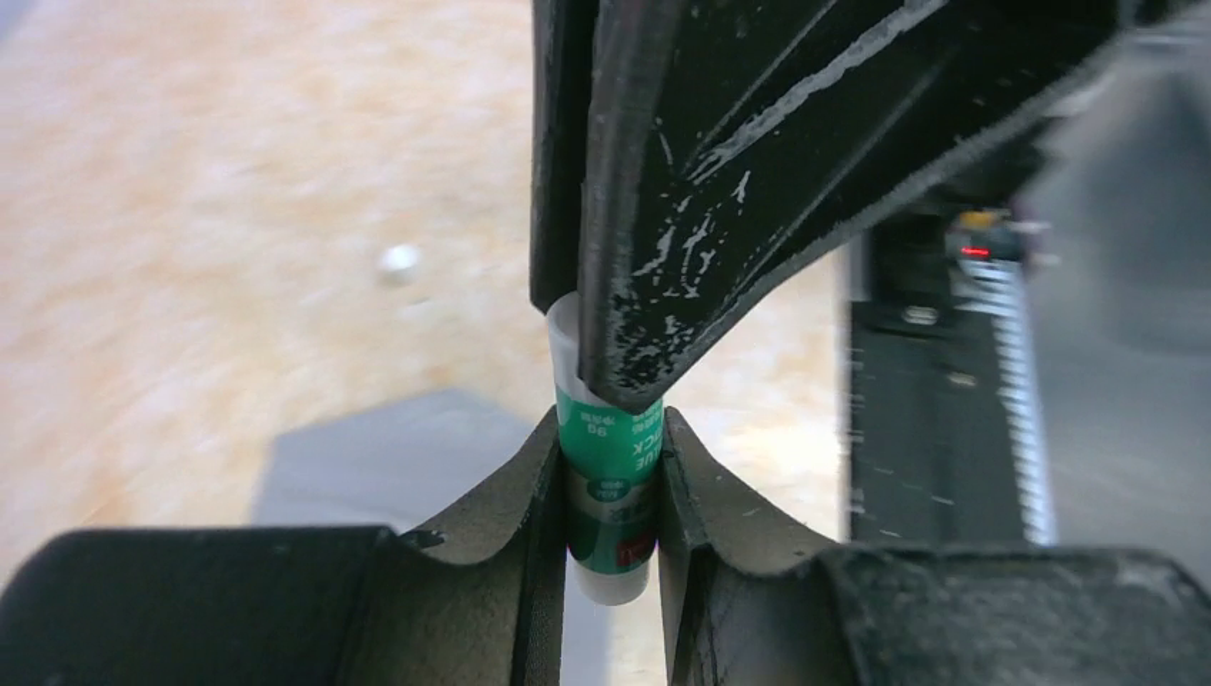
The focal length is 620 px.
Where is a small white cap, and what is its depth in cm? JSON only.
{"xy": [611, 589], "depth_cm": 13.3}
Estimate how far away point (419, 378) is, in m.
0.410
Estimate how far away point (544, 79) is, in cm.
8.2
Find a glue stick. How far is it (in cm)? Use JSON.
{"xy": [611, 439], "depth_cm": 10.7}
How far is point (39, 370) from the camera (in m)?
0.395
